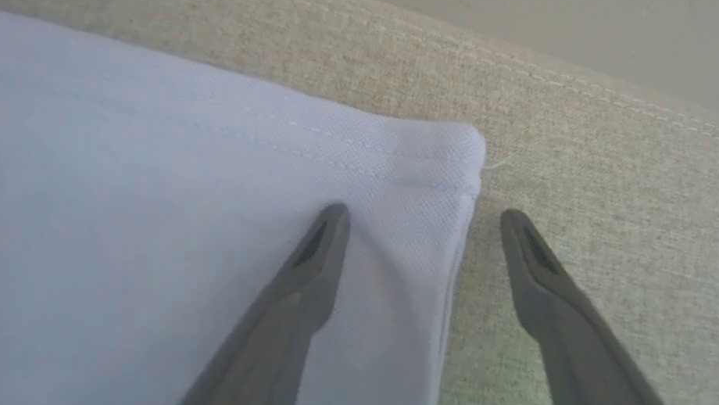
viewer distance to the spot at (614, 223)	11.6 cm
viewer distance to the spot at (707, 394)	11.0 cm
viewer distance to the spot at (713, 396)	11.0 cm
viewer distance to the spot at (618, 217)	11.7 cm
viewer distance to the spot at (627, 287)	11.4 cm
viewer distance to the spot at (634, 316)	11.2 cm
